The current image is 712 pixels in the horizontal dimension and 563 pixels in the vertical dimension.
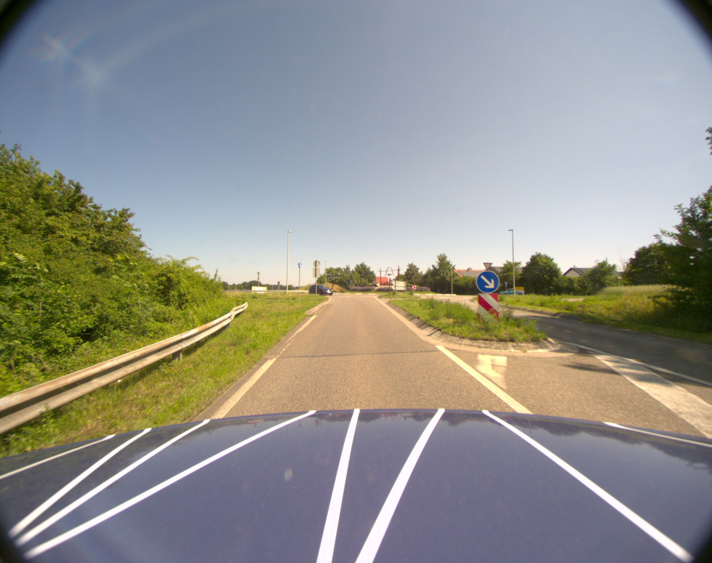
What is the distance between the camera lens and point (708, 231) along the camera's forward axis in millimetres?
9964

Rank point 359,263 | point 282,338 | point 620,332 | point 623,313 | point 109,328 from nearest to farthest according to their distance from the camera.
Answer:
point 282,338 < point 620,332 < point 109,328 < point 623,313 < point 359,263

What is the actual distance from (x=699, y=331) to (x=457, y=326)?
980 centimetres

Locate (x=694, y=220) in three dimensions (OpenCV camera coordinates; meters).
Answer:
(14.45, -2.71, 10.72)

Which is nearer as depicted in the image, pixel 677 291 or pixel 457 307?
pixel 457 307

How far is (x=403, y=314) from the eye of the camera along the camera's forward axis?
1127cm

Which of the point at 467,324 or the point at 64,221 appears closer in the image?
the point at 467,324

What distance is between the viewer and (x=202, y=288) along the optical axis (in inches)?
664

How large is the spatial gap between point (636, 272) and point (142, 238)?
249 feet

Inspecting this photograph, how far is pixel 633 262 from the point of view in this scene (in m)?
50.6

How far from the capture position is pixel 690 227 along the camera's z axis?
10.8 m

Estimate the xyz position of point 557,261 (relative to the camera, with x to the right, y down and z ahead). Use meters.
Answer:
(40.37, -4.59, 50.45)

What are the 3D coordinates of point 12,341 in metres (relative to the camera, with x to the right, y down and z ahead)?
(-6.10, 1.01, 4.41)

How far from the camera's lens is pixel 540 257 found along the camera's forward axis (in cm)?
5086

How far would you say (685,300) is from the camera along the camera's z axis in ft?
36.5

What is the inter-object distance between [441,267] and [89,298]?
62735 mm

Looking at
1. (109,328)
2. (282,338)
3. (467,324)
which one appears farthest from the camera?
(109,328)

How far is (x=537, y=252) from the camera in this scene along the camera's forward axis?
51866 millimetres

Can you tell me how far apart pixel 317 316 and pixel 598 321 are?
11.8 m

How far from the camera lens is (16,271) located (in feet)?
19.9

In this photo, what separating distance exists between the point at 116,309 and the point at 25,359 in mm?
5958

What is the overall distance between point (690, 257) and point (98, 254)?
1135 inches

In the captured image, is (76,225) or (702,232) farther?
(76,225)
